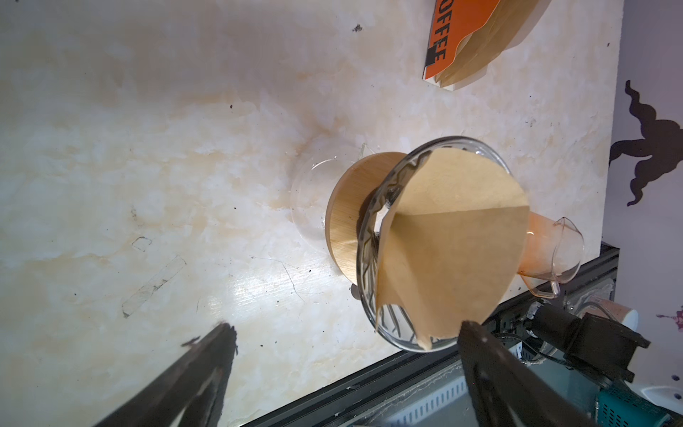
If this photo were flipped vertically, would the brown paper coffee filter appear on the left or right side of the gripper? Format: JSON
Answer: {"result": "right"}
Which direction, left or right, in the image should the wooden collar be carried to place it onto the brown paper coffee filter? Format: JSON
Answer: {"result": "right"}
